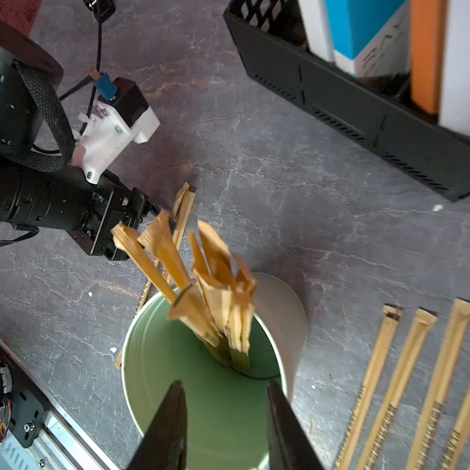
In the pointing direction, the distance still to close between the jaws and the mint-green cup is 9.3 centimetres.
Measured sideways from the fingers, the position of the mint-green cup is 5.0 centimetres left.
